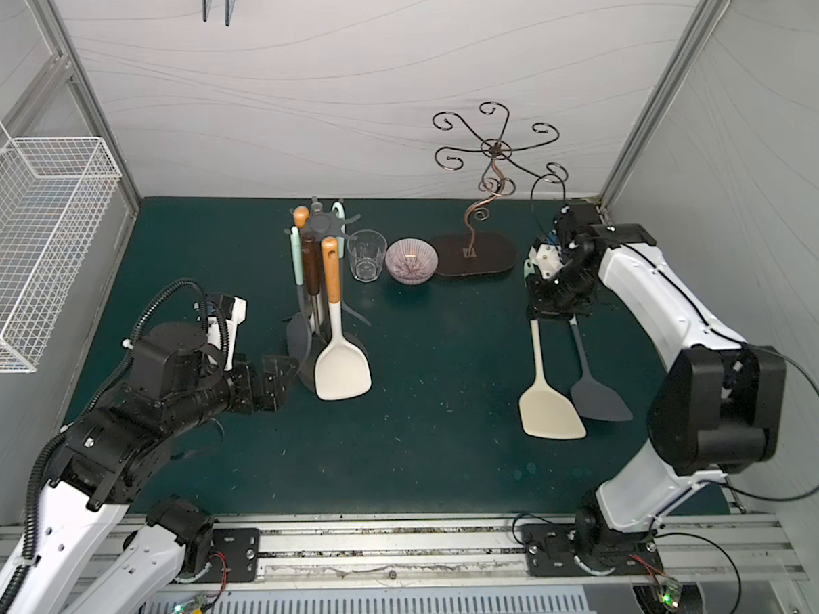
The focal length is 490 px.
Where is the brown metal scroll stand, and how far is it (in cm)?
(470, 253), 111.1 cm
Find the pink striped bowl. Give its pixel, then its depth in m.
(411, 260), 1.101 m
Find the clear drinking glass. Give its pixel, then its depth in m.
(365, 247), 1.085 m
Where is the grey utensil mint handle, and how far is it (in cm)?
(298, 324), 88.5 cm
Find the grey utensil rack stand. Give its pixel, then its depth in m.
(323, 225), 0.648 m
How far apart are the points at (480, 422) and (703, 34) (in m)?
0.83
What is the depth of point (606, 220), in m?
1.28
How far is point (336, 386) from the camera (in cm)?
82.8
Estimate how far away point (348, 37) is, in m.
0.95
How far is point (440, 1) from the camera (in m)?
0.90
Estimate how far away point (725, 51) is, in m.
0.89
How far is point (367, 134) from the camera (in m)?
1.13
